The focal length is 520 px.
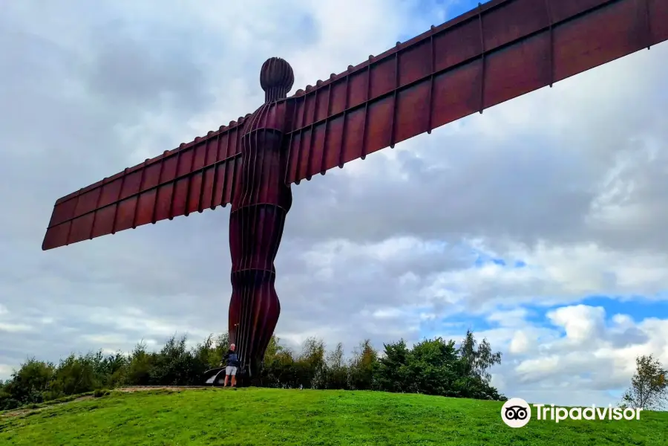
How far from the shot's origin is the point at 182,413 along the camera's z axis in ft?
35.0

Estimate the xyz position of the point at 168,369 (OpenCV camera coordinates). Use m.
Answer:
(-5.87, 5.21, 18.31)

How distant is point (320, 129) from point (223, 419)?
24.8ft

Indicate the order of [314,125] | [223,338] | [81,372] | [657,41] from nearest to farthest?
1. [657,41]
2. [314,125]
3. [81,372]
4. [223,338]

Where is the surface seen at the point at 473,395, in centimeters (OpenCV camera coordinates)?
(593, 732, 2195)

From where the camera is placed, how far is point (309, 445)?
28.2 feet

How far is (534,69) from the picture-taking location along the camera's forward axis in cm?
1042

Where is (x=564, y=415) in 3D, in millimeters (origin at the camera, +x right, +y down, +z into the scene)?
(4875, 4059, 10898)

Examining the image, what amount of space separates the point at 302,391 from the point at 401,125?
22.4 feet

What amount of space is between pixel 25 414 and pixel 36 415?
777 millimetres

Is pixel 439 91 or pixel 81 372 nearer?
pixel 439 91

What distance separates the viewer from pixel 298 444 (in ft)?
28.4

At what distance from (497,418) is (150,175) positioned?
43.0ft

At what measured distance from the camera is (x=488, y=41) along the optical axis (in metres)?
11.1

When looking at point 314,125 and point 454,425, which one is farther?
point 314,125

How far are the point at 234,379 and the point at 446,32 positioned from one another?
9.68 m

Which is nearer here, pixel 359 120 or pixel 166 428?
pixel 166 428

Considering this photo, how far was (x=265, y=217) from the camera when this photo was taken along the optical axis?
13367mm

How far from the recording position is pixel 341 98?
1362cm

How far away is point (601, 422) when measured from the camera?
10.4 metres

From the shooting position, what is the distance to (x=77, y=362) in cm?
2173

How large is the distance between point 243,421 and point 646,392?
68.4ft

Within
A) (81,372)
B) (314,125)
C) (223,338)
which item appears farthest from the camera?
(223,338)
